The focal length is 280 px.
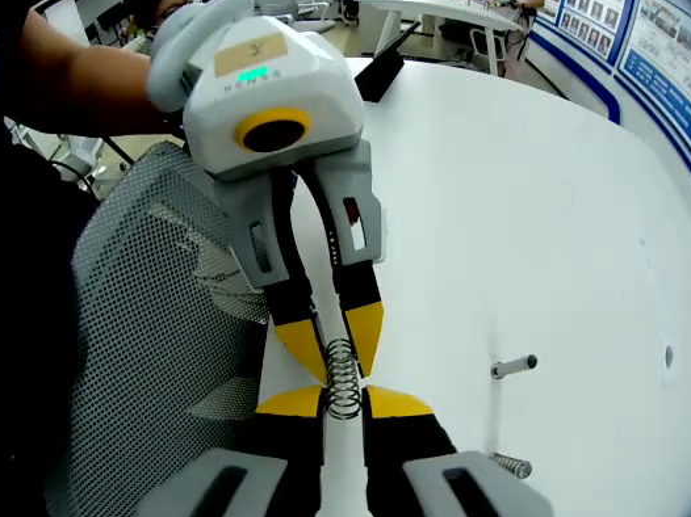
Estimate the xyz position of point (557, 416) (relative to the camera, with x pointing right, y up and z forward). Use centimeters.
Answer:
(21.4, -16.0, 18.3)

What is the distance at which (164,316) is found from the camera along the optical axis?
187mm

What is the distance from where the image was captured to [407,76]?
47.5 centimetres

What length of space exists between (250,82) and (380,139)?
328 millimetres

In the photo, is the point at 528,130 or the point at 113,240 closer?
the point at 113,240

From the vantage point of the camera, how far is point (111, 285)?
145 millimetres

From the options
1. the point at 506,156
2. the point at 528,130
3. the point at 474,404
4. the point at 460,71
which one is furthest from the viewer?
the point at 460,71

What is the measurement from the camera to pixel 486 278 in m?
0.260

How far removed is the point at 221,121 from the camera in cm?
7.4

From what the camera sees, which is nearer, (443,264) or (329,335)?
(329,335)

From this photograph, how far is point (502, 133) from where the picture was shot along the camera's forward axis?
381 mm

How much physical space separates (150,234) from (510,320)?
1.081 feet

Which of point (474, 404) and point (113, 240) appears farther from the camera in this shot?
point (474, 404)

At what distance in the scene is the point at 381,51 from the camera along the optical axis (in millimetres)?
331

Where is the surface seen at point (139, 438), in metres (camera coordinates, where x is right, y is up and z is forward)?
(-0.167, -0.147, 0.141)

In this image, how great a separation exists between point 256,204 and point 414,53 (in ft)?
9.609

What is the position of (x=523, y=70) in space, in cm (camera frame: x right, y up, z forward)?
(210.0, 222.5, 219.3)

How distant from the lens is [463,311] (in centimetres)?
24.5

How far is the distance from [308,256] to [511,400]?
9.76 inches

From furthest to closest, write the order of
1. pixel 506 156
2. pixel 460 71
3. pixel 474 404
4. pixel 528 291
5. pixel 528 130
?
pixel 460 71
pixel 528 130
pixel 506 156
pixel 528 291
pixel 474 404

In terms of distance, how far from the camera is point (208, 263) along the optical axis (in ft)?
0.747

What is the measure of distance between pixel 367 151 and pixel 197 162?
3.19 inches

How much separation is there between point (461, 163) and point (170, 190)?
0.345m
